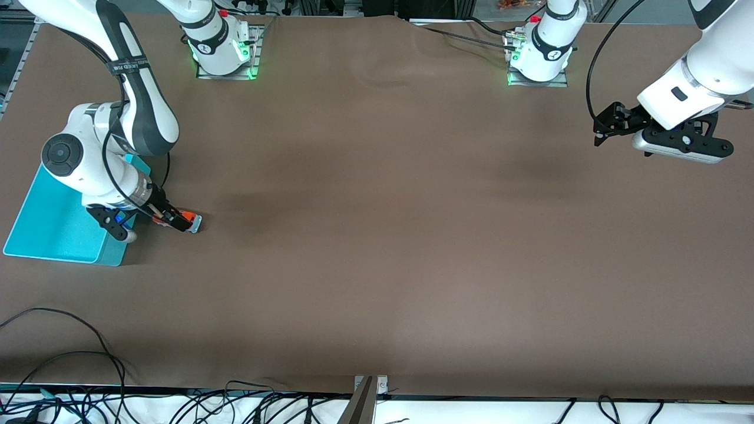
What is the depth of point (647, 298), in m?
1.030
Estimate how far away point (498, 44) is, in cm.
128.4
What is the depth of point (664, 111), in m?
0.508
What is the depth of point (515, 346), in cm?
98.8
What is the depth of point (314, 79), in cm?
125.2
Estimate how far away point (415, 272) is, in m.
1.050
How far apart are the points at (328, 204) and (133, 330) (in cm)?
60.3
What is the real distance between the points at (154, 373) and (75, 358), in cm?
21.7
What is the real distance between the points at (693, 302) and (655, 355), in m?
0.188
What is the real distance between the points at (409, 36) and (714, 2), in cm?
91.8
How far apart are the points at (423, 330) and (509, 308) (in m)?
0.235
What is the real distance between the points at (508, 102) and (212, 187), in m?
0.944
